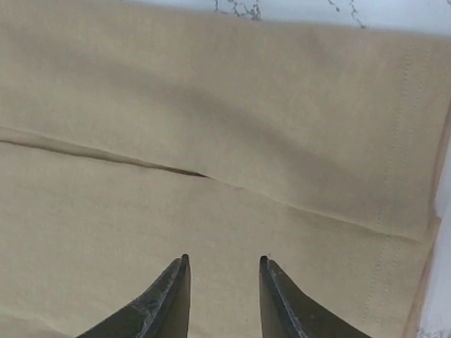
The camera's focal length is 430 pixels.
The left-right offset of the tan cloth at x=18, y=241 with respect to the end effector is thirteen centimetres left.
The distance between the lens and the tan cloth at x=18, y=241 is twenty-six centimetres.
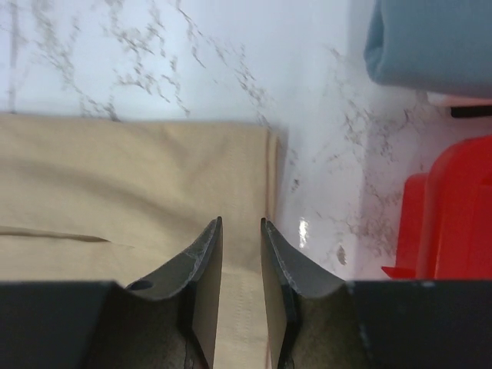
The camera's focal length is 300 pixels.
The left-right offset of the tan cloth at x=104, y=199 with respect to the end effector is ten centimetres left.
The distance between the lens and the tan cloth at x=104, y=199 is twenty-one centimetres.
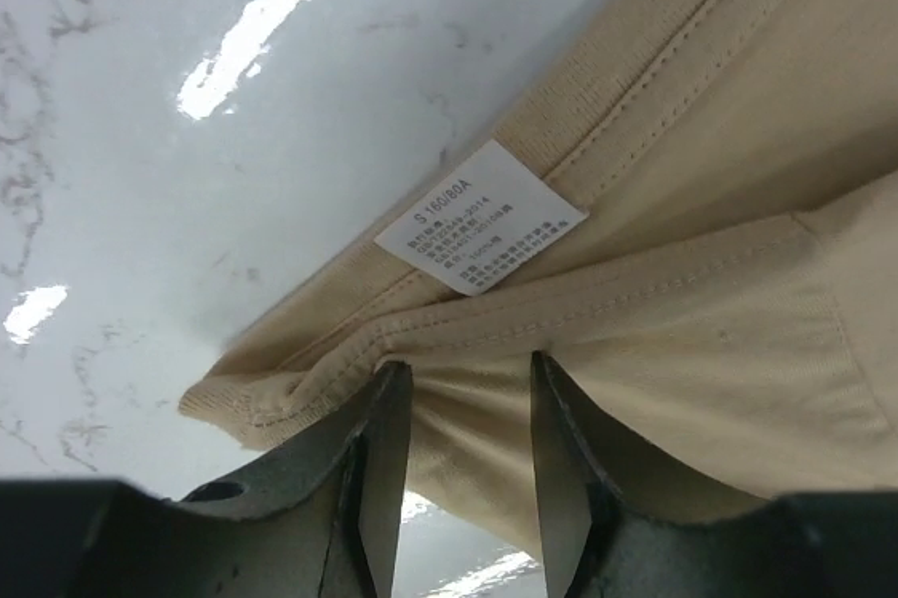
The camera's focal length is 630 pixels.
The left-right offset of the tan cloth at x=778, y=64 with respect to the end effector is six centimetres right.
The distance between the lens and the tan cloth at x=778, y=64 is twelve centimetres.
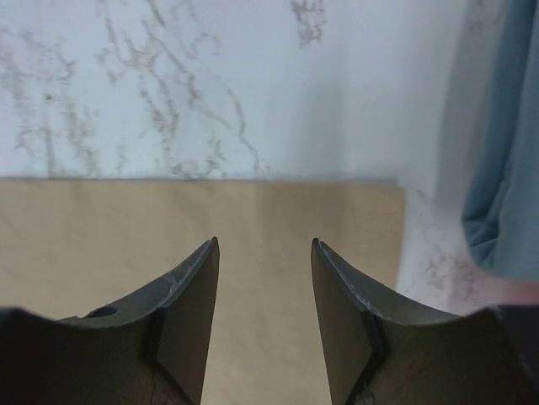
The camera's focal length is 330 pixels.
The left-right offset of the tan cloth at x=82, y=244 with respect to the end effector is eleven centimetres left.
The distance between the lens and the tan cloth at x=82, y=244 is twenty-one centimetres.
